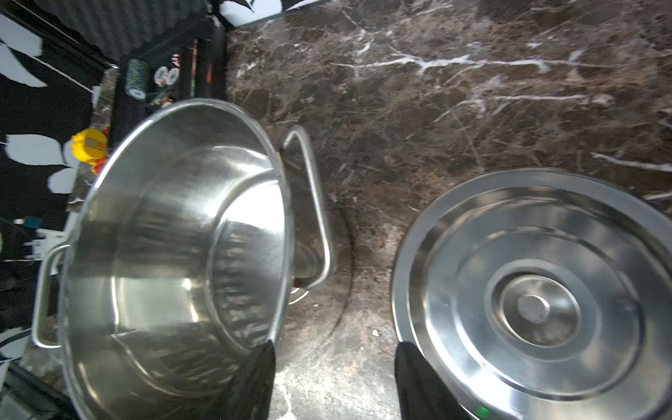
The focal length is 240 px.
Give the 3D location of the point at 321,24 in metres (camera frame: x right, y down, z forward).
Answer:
(-0.025, -0.290, 0.405)

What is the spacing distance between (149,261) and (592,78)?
547 millimetres

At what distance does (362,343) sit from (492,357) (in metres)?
0.133

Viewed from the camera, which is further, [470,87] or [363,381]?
[470,87]

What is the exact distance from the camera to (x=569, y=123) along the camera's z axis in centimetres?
25.6

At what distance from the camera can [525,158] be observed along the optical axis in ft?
0.863

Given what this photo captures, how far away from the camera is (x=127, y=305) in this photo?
0.881 feet

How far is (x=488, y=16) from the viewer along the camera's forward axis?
0.309 m

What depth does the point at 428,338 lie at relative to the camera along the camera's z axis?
25.6 centimetres

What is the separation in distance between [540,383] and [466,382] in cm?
6.1

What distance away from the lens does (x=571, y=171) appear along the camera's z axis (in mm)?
245

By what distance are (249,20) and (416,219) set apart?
51.6 centimetres

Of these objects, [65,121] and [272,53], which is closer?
[272,53]

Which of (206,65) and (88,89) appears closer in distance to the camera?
(206,65)

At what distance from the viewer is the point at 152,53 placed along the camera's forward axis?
507mm

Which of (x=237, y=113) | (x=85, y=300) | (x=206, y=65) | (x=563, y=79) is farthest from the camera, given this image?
(x=206, y=65)

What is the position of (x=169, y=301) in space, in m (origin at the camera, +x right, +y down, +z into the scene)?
(-0.225, 0.115, 0.313)

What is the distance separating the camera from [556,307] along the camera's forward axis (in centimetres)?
22.7

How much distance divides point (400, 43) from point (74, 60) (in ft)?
2.754

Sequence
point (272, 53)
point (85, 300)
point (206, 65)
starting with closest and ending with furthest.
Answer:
point (85, 300) < point (272, 53) < point (206, 65)

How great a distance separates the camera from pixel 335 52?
0.383 metres

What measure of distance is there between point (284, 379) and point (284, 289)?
231 mm

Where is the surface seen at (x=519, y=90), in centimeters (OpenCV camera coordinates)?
(21.0, -12.7, 27.9)
